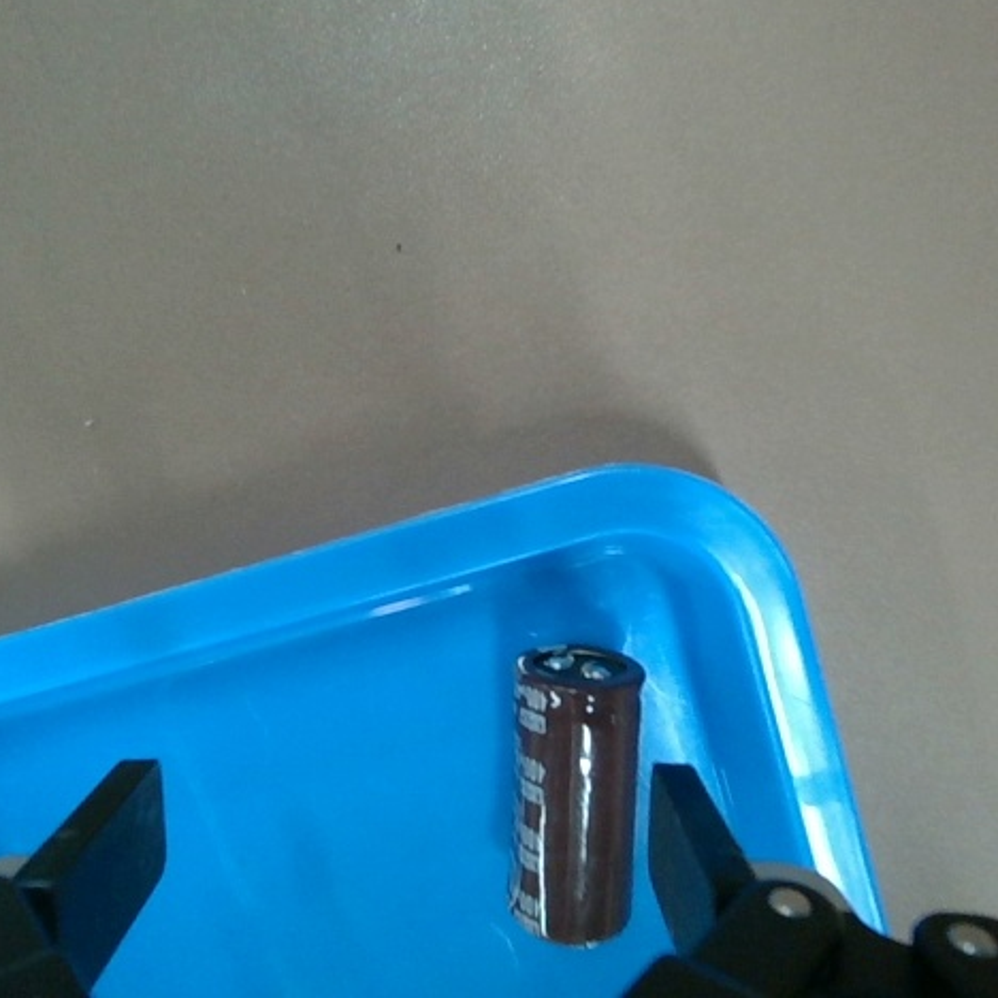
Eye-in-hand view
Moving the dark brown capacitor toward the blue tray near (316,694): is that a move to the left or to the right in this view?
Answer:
left
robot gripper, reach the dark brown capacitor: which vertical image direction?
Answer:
up
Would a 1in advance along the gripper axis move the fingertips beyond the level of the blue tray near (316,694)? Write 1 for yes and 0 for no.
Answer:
0
